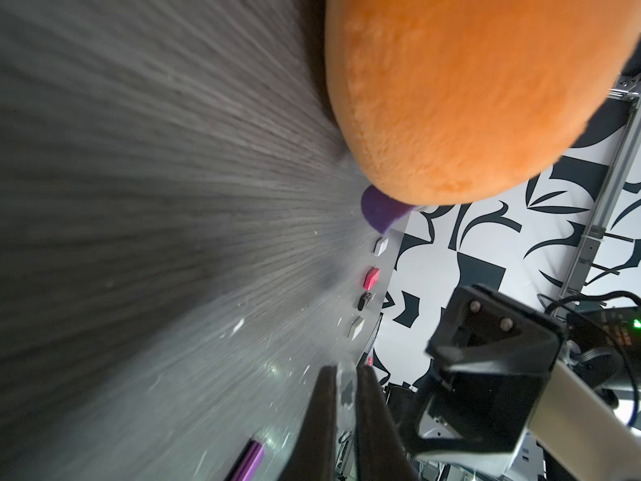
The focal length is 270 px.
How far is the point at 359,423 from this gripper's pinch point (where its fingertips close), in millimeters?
27

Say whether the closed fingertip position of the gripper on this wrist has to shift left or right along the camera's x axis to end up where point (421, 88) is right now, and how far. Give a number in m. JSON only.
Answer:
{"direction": "right", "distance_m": 0.018}

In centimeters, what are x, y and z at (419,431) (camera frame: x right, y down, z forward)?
(6.0, 10.7, 16.0)

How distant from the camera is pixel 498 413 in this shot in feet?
0.569

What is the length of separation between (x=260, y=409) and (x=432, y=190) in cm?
14.4

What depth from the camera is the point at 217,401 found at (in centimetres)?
11.2

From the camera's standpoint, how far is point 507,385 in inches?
6.75

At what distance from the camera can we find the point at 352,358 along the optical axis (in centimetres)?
49.4

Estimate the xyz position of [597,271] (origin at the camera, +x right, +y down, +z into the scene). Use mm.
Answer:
(714, 75, 636)

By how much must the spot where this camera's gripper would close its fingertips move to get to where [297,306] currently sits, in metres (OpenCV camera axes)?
(-0.021, -0.011, 0.064)

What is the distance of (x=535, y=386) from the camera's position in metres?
0.161

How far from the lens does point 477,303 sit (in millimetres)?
186

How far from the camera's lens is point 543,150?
75 mm

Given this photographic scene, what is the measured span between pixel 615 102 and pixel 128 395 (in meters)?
1.006

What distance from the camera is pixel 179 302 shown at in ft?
0.252

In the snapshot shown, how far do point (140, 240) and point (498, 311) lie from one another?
20.4cm

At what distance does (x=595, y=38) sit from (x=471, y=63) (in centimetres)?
3.3

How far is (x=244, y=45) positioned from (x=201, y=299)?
6.6 cm

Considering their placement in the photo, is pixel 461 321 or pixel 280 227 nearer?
pixel 280 227

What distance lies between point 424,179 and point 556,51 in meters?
0.043

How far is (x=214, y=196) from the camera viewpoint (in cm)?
7.5

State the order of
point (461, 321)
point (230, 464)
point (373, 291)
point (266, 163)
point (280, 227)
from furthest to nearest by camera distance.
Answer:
1. point (373, 291)
2. point (461, 321)
3. point (230, 464)
4. point (280, 227)
5. point (266, 163)

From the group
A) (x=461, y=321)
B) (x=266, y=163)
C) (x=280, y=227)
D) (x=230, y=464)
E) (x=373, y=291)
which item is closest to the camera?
(x=266, y=163)

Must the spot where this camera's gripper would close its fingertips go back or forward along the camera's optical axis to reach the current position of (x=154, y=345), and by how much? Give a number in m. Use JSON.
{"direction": "back", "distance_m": 0.022}

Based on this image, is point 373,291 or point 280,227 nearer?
point 280,227

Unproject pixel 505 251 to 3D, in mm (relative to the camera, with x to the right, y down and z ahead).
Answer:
(524, 28, 719)

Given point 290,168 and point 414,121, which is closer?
point 414,121
